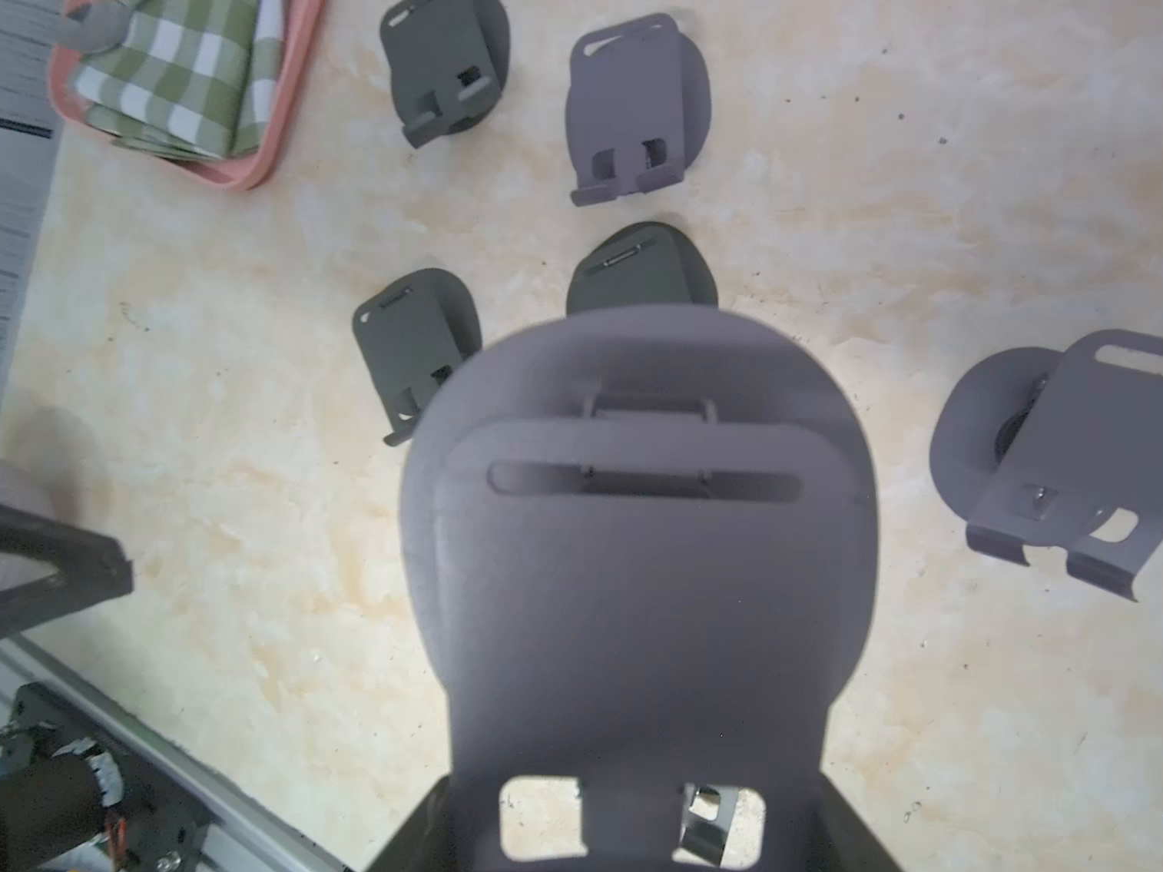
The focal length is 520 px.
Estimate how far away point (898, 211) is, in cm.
25.0
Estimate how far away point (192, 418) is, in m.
0.373
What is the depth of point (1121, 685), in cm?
22.9
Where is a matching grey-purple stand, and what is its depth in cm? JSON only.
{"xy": [1105, 463], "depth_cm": 18.0}
